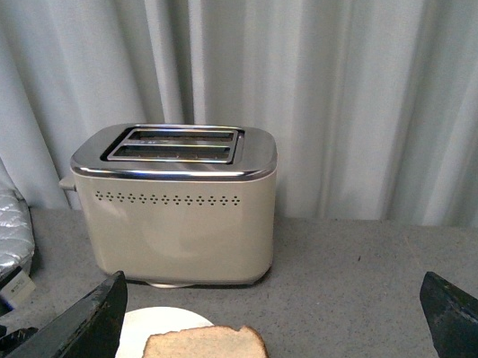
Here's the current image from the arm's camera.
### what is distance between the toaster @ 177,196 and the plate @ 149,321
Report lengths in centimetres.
15.8 centimeters

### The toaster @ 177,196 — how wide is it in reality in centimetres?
23.5 centimeters

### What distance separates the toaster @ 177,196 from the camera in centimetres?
41.1 centimeters

